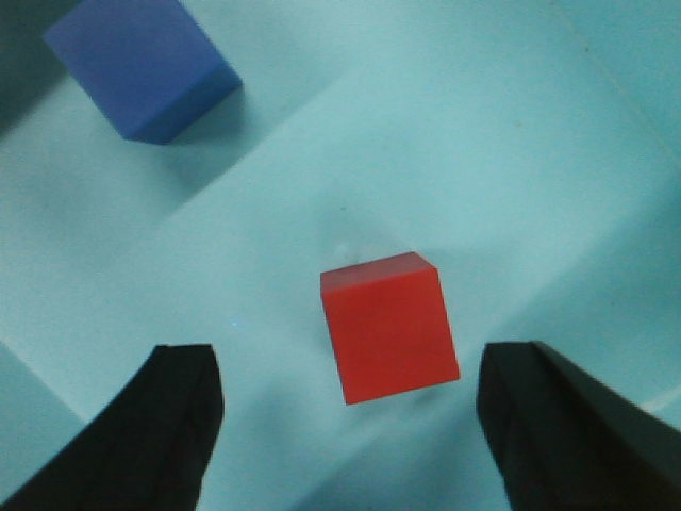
> 0.9 inches of clearance, enough for the red cube at column 387, row 324?
No.
> Compute the depth of the blue cube at column 144, row 64 in camera coordinates. No need to be exact.
The blue cube at column 144, row 64 sits about 6 inches away.
> How far apart, point to point, are the blue cube at column 144, row 64 and the red cube at column 387, row 324? No need to be exact.
It comes to 4 inches.
